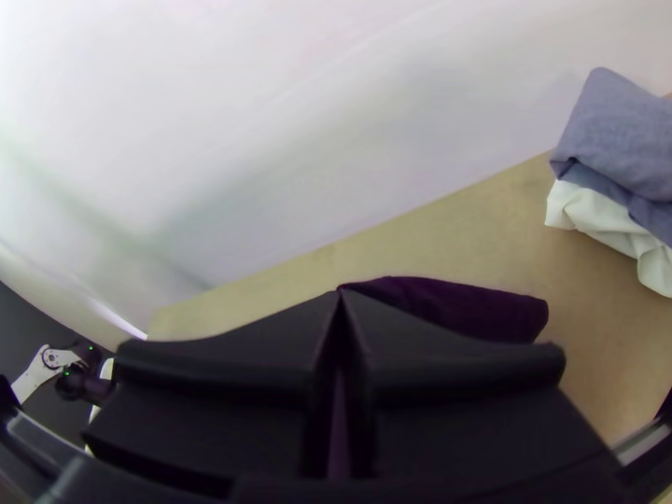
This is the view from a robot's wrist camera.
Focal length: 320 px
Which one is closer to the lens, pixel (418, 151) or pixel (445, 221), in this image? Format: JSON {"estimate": "pixel (445, 221)"}
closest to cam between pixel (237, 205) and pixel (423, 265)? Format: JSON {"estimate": "pixel (423, 265)"}
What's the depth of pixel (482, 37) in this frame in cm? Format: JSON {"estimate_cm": 29.6}
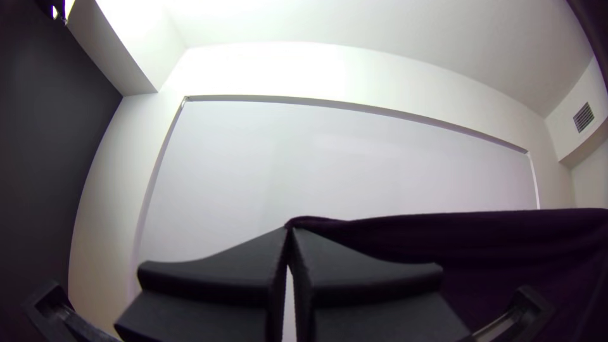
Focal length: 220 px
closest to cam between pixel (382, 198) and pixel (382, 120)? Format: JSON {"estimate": "pixel (382, 198)"}
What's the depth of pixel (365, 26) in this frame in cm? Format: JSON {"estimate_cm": 82.8}
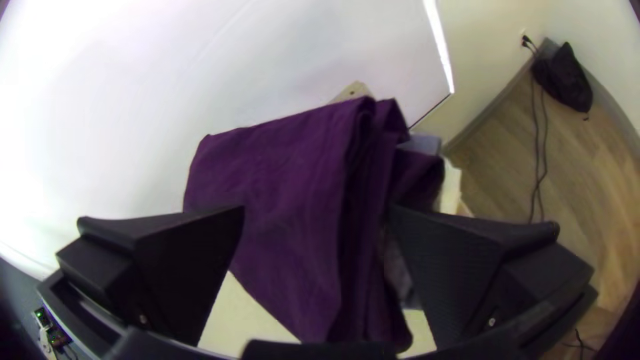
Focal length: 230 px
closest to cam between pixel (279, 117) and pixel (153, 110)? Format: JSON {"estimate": "pixel (153, 110)"}
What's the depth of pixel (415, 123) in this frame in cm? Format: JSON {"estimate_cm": 70.7}
